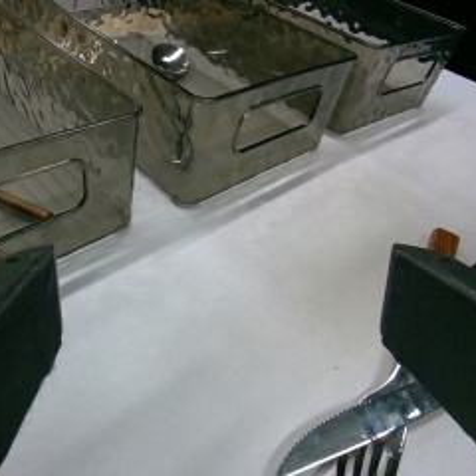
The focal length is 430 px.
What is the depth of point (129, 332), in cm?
20.6
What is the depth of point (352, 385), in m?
0.201
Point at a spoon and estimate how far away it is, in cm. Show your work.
Location: (169, 56)
Endpoints: (153, 61), (187, 61)
Span in the image = 187 − 153 = 34 px
Real span ≈ 3.1 cm
Depth = focal length × real span ÷ span in the image = 430 × 3.1 ÷ 34 = 39.2 cm
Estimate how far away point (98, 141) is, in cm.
19.9
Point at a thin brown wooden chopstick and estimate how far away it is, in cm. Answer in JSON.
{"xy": [10, 201], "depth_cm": 24.9}
